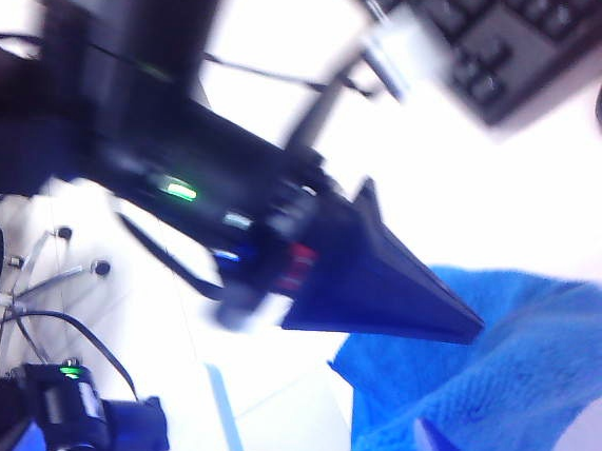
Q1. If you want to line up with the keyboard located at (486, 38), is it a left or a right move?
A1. Right for the keyboard located at (486, 38).

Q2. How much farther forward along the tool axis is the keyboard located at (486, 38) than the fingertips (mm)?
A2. I'd say 305 mm.

